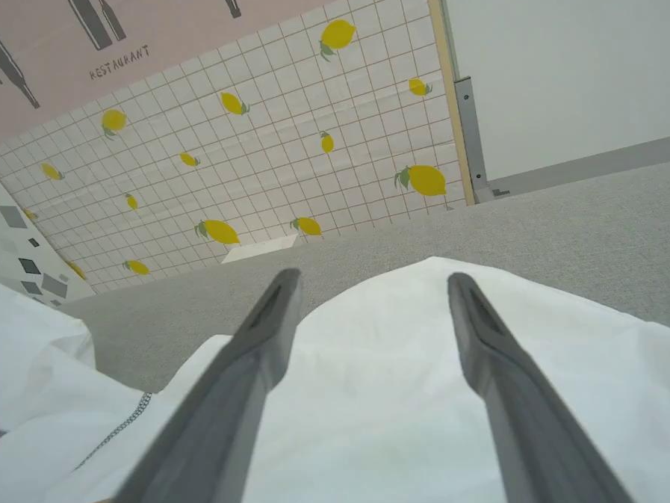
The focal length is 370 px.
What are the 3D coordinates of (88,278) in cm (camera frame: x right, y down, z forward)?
(-82.6, 9.1, 127.3)

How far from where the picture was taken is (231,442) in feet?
0.22

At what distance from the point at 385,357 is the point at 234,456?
16.5 centimetres

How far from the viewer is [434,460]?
0.17 meters

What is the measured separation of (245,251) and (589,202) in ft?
2.89

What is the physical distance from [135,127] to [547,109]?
1033 millimetres

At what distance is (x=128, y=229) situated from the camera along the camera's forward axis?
112.1 centimetres

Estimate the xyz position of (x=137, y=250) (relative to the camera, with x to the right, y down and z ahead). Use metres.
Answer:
(-0.607, -0.005, 1.162)

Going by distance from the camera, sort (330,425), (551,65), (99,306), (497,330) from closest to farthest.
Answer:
(497,330) → (330,425) → (99,306) → (551,65)

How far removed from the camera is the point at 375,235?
0.40m

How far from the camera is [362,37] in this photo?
2.403 feet

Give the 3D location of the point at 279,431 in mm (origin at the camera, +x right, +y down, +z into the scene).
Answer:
(-31, 103, 211)

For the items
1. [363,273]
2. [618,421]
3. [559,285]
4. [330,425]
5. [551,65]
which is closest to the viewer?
[618,421]

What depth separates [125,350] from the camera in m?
0.36

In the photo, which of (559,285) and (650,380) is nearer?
(650,380)

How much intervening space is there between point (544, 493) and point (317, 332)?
0.21 metres

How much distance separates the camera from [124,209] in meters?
1.08

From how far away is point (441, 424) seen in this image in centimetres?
17.9

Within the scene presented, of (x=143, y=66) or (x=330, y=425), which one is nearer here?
(x=330, y=425)

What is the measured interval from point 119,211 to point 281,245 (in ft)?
1.63

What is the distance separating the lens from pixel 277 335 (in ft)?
0.28

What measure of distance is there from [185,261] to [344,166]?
599 mm
